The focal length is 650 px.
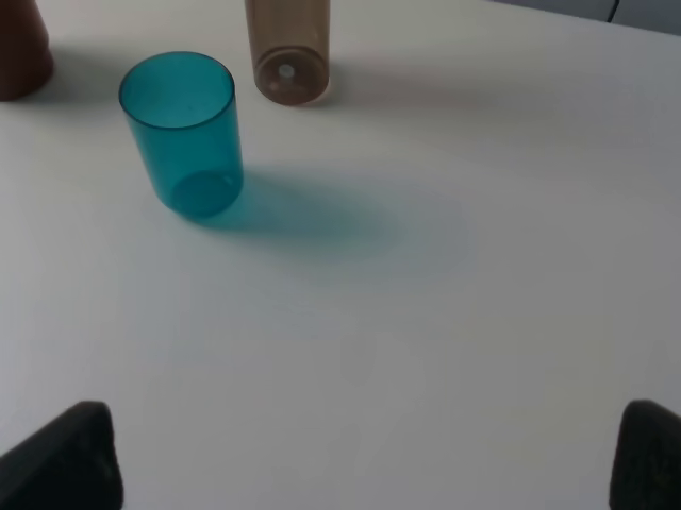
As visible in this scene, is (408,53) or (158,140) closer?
(158,140)

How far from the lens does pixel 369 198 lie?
47.3 centimetres

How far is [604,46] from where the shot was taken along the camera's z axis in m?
0.58

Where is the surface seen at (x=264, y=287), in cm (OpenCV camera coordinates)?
(-5.2, 2.0, 42.8)

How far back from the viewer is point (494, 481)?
1.213 ft

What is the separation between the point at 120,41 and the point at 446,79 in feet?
0.89

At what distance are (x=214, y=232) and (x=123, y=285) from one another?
0.07 meters

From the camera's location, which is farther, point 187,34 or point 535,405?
point 187,34

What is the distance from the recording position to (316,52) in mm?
492

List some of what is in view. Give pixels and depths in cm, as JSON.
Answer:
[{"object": "teal cup", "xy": [183, 132], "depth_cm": 38.0}]

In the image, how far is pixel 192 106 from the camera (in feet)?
1.45

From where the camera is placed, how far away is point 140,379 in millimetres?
390

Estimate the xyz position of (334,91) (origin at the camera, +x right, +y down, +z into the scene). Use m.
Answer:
(-0.007, -0.134, 0.527)

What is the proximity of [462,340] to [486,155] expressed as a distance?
0.16 m

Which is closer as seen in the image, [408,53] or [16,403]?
[16,403]

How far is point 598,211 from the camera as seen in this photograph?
0.48 m

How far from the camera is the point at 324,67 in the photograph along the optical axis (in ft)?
1.66

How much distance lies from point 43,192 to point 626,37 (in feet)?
1.65
